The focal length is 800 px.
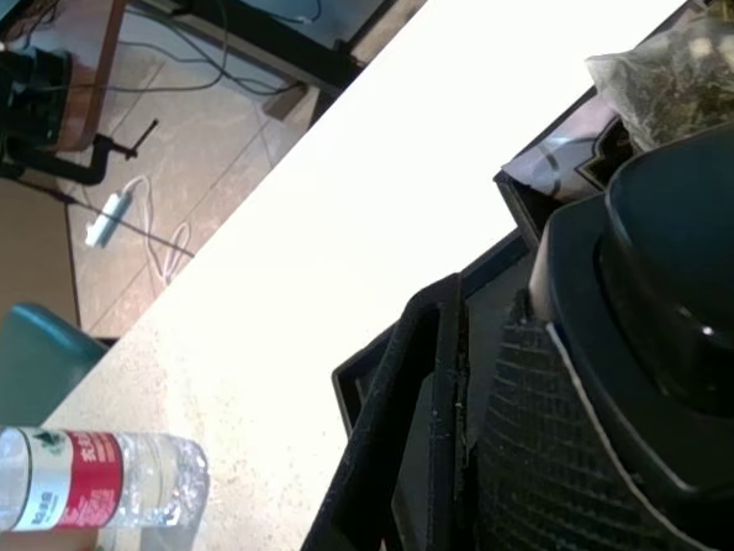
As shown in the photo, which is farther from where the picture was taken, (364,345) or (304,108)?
(304,108)

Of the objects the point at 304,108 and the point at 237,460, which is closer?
the point at 237,460

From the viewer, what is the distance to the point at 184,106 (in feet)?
8.263

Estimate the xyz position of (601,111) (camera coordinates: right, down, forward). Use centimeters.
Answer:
(8.3, -5.7, 28.0)

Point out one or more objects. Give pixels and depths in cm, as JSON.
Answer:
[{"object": "tea bag", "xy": [684, 78], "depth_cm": 23.9}]

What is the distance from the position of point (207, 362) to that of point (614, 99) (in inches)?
16.97

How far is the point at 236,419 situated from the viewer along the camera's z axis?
0.572m

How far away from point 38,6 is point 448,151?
0.880 metres

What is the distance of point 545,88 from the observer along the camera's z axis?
42.7 centimetres

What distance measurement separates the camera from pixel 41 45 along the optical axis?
1.139 meters

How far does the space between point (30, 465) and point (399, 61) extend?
335 mm

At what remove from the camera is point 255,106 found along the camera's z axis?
2298 millimetres

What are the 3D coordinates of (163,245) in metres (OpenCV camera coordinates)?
(-0.608, -0.086, 2.584)

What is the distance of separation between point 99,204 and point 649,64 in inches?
113.25

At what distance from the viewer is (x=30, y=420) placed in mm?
1465

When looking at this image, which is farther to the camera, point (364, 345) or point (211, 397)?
point (211, 397)

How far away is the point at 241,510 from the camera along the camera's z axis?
1.795 feet

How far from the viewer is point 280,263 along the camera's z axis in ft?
1.868
